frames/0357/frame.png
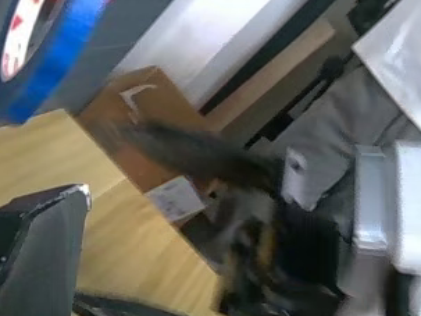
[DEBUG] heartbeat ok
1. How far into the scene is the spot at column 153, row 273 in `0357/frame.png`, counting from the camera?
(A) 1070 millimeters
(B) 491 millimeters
(B)
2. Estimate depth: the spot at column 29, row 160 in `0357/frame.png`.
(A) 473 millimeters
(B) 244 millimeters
(A)
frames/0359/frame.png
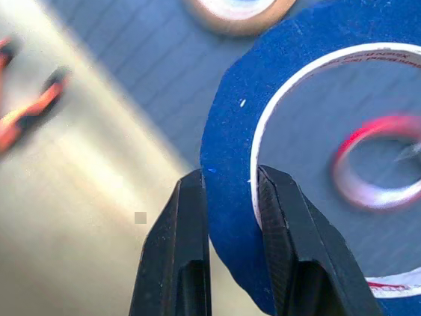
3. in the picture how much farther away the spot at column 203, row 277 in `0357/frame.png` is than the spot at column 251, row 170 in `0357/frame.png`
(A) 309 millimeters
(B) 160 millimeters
(A)
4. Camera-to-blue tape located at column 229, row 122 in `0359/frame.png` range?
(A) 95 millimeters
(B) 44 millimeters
(A)
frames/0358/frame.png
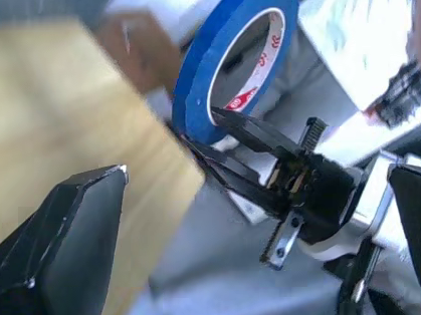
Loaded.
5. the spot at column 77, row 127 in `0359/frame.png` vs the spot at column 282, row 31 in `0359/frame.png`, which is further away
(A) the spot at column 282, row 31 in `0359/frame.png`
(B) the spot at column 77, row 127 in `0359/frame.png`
(B)
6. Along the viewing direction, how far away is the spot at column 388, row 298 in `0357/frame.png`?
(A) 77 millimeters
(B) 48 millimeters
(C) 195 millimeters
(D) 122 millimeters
(C)
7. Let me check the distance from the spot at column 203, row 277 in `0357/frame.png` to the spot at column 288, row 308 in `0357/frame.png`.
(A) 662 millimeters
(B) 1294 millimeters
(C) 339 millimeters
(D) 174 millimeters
(C)
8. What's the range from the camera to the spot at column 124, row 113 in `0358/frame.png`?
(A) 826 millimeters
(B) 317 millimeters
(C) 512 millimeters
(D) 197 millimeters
(C)
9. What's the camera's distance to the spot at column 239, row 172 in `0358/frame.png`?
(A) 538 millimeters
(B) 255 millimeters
(B)
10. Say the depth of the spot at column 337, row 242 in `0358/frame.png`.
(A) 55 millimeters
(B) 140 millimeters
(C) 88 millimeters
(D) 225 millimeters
(D)
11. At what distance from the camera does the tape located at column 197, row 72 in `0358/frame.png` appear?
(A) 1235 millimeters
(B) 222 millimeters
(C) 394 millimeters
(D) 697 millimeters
(B)
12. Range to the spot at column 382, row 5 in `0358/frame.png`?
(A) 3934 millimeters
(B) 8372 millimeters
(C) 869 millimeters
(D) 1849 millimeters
(C)
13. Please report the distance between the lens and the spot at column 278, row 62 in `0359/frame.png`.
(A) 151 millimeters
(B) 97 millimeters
(B)
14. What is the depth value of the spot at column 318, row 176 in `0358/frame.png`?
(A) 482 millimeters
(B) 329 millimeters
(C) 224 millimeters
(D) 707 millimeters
(C)
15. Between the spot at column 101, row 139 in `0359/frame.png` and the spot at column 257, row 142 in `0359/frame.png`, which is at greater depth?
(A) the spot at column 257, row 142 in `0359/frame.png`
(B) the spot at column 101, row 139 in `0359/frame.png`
(B)
